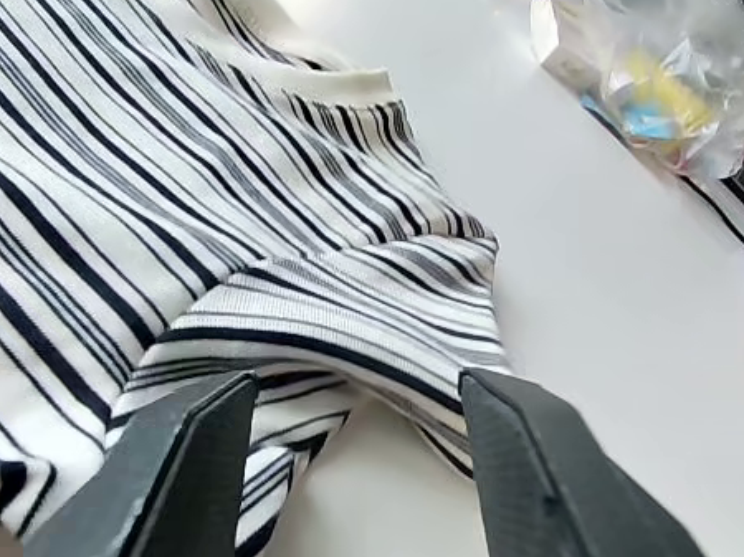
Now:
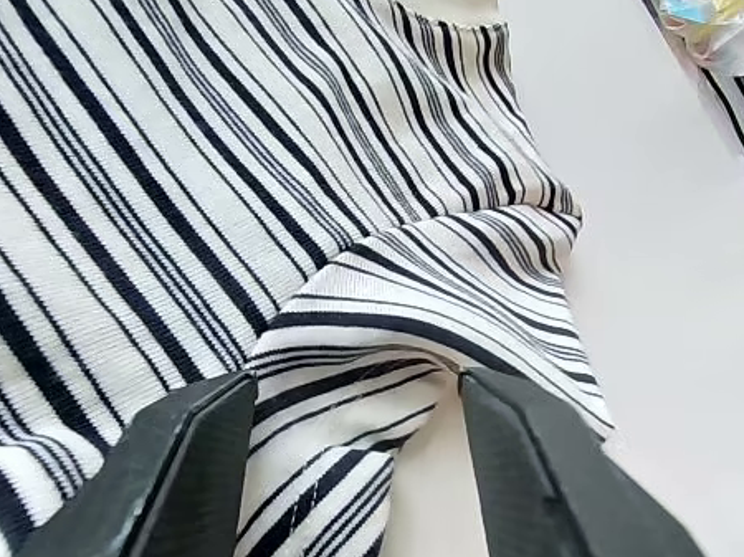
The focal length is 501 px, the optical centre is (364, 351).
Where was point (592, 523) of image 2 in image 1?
on the gripper
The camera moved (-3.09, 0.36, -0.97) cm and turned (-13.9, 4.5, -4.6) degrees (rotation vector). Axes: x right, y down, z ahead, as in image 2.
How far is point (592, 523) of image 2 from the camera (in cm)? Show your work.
Same point in image 1: it moves with the camera, so can't triangulate
Depth by eye ≈ 5.7 cm
